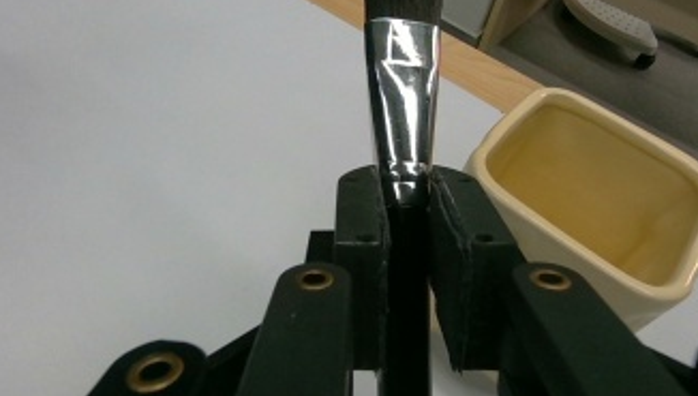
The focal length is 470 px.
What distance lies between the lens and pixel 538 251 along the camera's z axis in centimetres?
15.2

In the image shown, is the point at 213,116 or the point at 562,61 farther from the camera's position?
the point at 562,61

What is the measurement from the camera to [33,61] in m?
0.324

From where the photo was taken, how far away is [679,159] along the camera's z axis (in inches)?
7.07

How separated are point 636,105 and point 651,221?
1508mm

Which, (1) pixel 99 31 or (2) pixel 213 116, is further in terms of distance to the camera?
(1) pixel 99 31

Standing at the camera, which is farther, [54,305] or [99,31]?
[99,31]

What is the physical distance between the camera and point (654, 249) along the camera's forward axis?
0.196 metres

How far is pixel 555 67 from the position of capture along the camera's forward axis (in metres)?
1.527

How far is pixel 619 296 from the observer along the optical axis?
14.2 cm

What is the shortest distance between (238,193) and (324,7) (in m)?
0.266

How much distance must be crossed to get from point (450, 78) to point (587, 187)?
21.4cm

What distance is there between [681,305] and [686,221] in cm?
12.5

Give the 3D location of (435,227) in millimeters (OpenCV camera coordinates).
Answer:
(16, 6, 87)

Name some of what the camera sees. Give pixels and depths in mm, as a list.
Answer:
- brush (403, 82): 88 mm
- cup (596, 200): 217 mm

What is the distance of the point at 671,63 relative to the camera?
164.2cm

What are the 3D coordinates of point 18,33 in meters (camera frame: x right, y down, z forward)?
(-0.243, -0.121, 0.341)

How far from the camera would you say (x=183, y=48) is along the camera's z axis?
0.356 m
